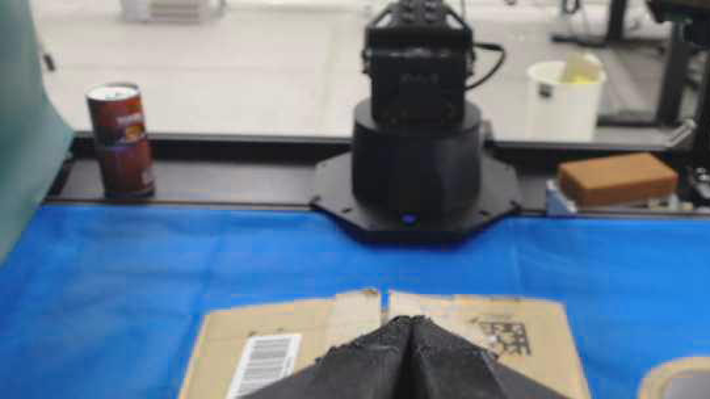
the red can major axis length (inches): 4.6
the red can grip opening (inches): 2.1
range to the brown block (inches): 32.8
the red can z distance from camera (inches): 33.3
